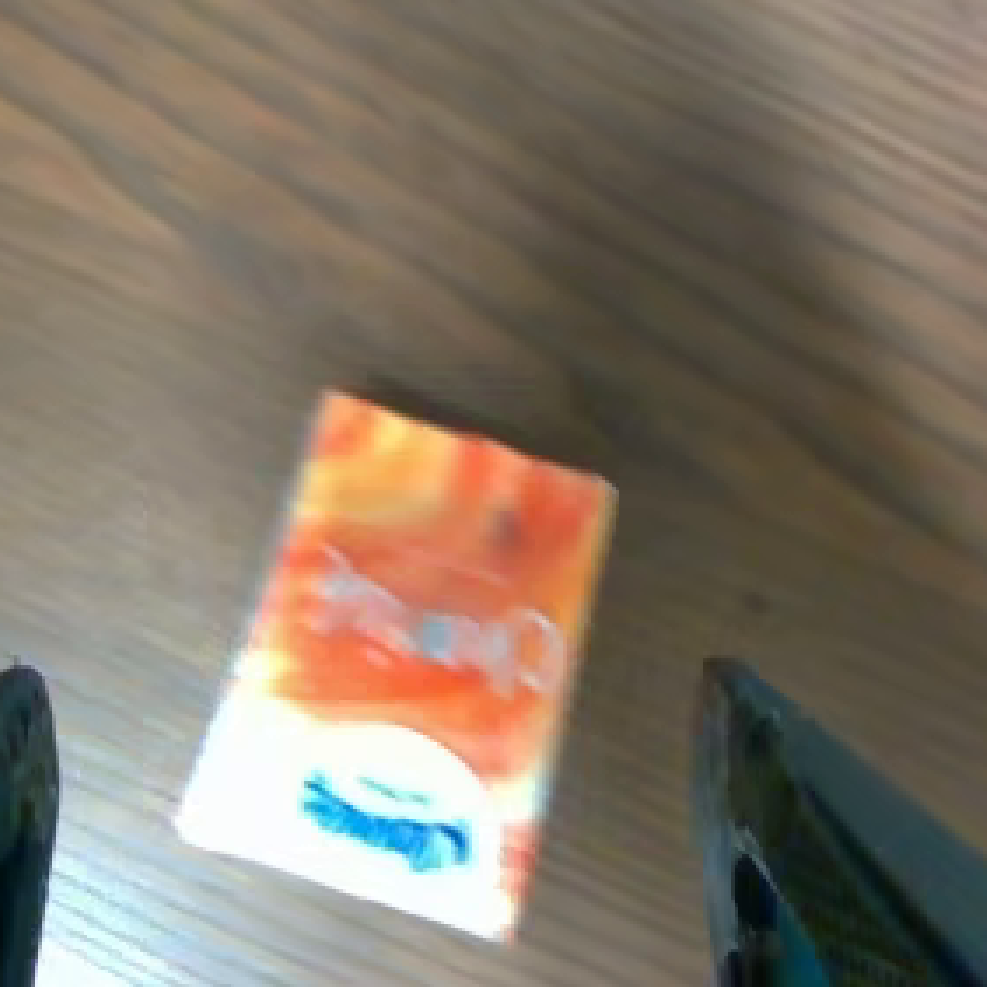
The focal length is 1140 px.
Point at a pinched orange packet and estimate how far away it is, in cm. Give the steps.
Pixel: (372, 782)
Edge pixels: (342, 886), (484, 439)
Span in pixels = sqrt((484 - 342)^2 + (886 - 439)^2) = 469 px
Real span: about 7.2 cm
Depth = focal length * real span / span in pixels = 1140 * 7.2 / 469 = 17.5 cm
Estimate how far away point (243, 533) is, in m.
0.21
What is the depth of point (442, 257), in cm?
22.9
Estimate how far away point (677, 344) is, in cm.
22.8
